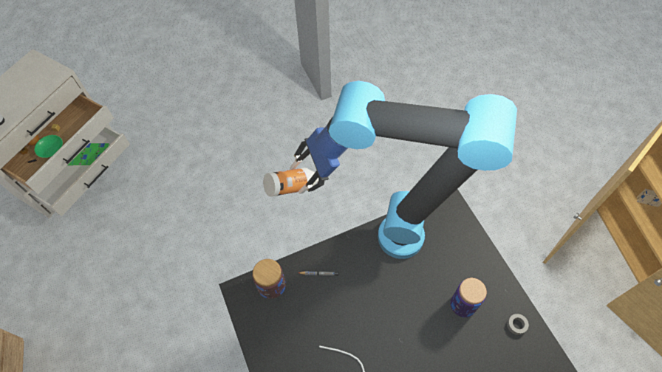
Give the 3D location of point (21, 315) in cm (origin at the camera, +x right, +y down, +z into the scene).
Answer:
(-139.7, 58.6, 231.3)

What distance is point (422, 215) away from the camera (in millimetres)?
1289

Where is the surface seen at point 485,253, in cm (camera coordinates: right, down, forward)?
(45.1, 19.7, 149.1)

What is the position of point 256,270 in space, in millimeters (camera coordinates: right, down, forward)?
(-200, 225, 1362)

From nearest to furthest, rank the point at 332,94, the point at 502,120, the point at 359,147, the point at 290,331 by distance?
1. the point at 502,120
2. the point at 359,147
3. the point at 290,331
4. the point at 332,94

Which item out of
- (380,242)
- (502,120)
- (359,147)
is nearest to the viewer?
(502,120)

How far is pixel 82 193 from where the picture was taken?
2464mm

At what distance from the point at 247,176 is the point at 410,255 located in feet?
4.52

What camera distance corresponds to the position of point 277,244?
2.46m

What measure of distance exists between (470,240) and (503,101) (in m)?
0.62

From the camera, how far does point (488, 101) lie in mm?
985

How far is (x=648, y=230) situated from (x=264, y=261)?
1.76 m

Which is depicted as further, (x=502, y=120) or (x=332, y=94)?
(x=332, y=94)

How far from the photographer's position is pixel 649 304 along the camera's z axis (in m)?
2.04

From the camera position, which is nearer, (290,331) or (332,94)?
(290,331)

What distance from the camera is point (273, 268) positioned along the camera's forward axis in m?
1.36

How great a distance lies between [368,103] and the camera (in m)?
1.09

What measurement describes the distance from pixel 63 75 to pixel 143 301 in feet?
3.50

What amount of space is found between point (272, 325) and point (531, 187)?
67.24 inches

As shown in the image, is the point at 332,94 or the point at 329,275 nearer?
the point at 329,275

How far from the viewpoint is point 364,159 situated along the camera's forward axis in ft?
8.81

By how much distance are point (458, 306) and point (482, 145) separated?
0.56m

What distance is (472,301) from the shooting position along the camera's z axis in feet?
4.23
